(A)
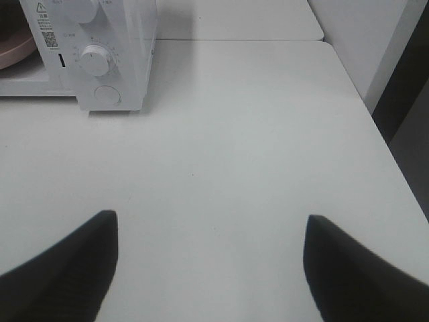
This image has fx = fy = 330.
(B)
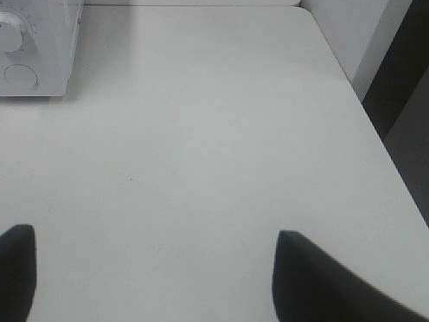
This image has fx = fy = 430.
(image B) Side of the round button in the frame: left.
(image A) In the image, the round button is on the left.
